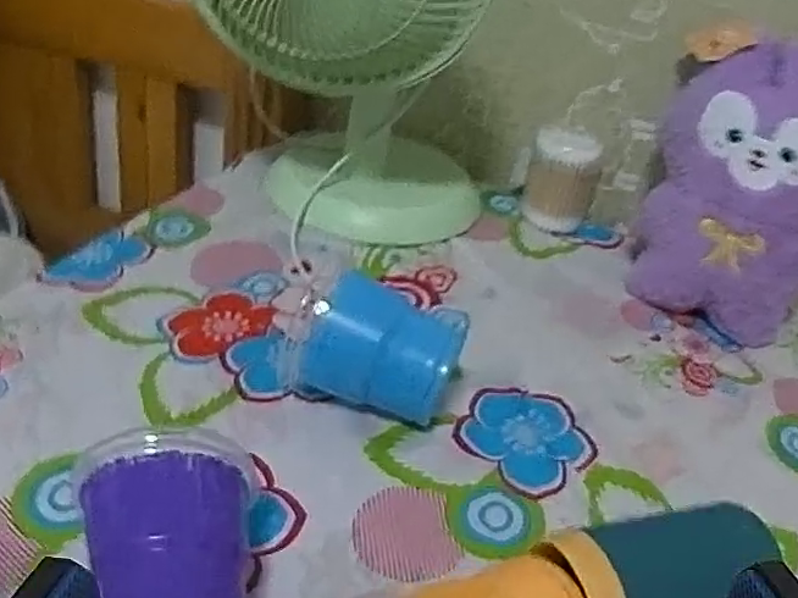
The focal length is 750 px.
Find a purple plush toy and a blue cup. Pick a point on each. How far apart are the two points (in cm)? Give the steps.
Purple plush toy: at (753, 136), depth ≈ 46.2 cm
Blue cup: at (366, 345), depth ≈ 36.7 cm
Gap across the image ≈ 29.4 cm
Depth gap = 46.2 − 36.7 = 9.5 cm
Total distance = √(gap across the image² + depth gap²) = √(29.4² + 9.5²) = 30.9 cm
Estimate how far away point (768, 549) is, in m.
0.29
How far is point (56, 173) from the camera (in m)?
0.86
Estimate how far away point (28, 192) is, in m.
0.90
